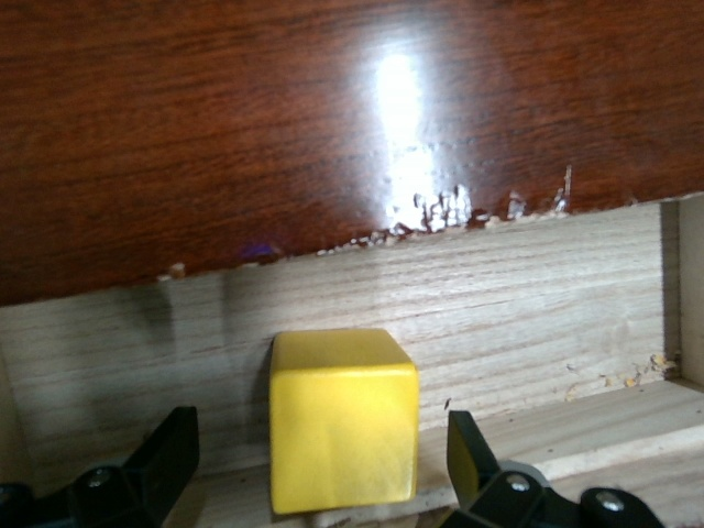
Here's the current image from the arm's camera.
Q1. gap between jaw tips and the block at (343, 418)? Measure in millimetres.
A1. 26 millimetres

